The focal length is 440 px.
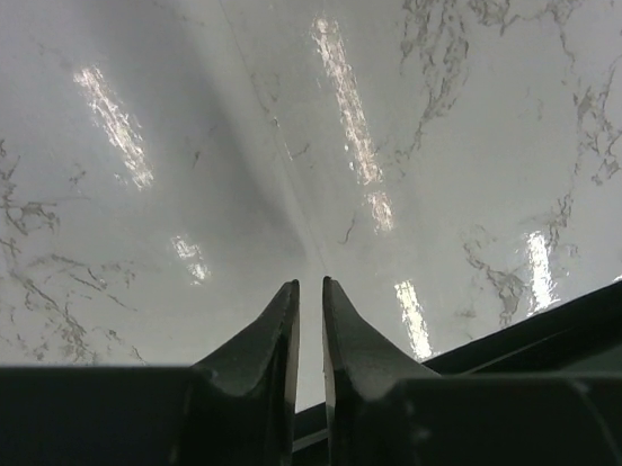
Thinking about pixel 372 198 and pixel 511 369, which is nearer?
pixel 372 198

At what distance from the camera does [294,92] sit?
0.142 metres

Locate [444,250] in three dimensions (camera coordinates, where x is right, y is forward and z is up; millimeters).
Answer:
(54, 179, -7)

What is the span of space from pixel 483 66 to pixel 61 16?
131 millimetres

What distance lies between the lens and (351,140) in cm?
15.2

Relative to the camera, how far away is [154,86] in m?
0.134

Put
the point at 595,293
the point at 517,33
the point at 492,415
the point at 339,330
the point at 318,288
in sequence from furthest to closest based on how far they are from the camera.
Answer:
the point at 595,293 > the point at 318,288 > the point at 517,33 > the point at 339,330 > the point at 492,415

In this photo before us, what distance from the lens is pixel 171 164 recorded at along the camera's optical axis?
0.145 metres

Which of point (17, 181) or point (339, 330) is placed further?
point (17, 181)

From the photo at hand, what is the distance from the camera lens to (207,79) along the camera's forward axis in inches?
5.35

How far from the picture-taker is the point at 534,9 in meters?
0.145

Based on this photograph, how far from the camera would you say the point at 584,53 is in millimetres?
155

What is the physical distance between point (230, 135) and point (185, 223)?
35mm

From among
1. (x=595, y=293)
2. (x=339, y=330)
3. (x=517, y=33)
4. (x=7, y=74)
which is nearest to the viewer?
(x=339, y=330)

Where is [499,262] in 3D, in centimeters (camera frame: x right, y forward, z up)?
(8.0, 18.7, -1.3)

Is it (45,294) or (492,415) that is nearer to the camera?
(492,415)

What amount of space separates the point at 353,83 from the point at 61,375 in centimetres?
13.0

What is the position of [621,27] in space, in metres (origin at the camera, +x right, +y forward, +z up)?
(0.109, 0.153, 0.072)

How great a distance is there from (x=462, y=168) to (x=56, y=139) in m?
0.138

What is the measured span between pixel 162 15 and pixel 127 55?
0.051ft

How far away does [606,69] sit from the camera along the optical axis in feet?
0.521

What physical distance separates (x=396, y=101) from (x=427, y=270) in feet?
0.232

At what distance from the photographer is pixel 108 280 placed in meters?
0.158
